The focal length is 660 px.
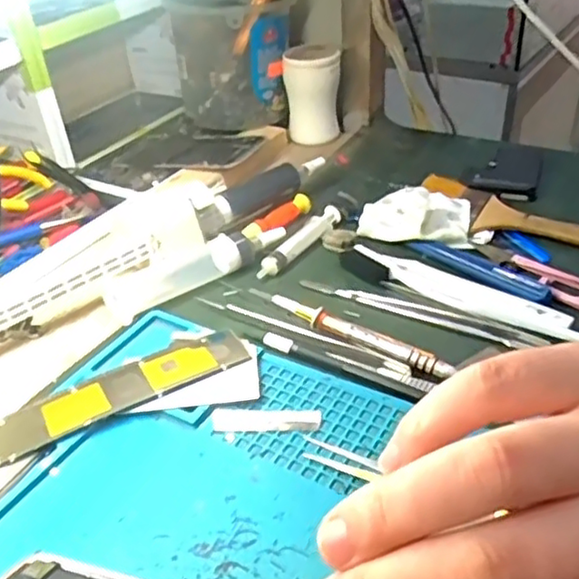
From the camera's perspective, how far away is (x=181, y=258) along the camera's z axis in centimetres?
46.6

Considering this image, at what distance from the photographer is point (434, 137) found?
0.638 metres

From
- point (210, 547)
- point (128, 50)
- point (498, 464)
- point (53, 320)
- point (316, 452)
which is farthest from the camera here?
point (128, 50)

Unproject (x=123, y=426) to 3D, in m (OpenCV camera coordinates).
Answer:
(-0.089, 0.074, 0.352)

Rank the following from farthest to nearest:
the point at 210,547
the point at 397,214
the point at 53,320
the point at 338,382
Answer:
the point at 397,214
the point at 53,320
the point at 338,382
the point at 210,547

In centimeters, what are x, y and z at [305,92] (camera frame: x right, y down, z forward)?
(1.5, -18.7, 62.6)

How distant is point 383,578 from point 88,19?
1.830ft

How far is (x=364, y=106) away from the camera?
64.7cm

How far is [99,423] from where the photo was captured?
35.1 centimetres

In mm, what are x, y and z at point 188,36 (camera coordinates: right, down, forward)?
(-93, -233, 612)

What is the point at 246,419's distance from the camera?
1.156ft

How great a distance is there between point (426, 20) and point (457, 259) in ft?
2.799

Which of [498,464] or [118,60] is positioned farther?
[118,60]

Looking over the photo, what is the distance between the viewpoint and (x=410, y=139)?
0.635 metres

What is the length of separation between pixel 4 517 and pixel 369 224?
320mm

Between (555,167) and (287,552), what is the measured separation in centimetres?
41.0

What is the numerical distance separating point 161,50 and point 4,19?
0.718 feet

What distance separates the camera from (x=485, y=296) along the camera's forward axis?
42.0 cm

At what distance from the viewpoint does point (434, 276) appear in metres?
0.439

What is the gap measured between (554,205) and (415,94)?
0.592 feet

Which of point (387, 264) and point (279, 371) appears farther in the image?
point (387, 264)

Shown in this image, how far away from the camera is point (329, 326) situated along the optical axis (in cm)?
39.5

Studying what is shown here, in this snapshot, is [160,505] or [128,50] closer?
[160,505]
